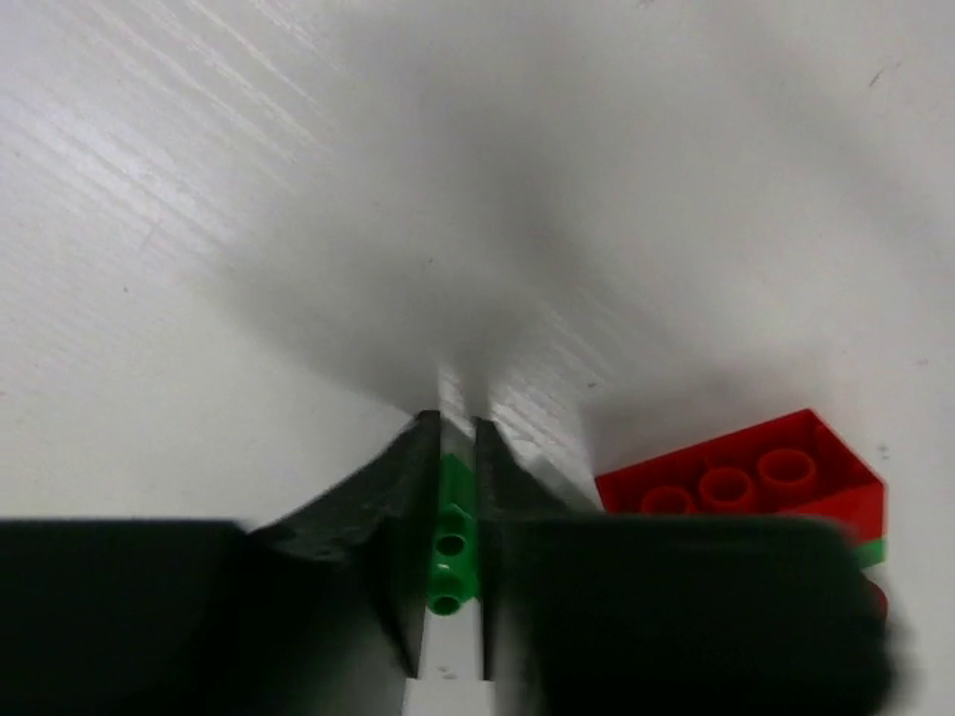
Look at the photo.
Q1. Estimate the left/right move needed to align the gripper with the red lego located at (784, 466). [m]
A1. Roughly 0.085 m to the right.

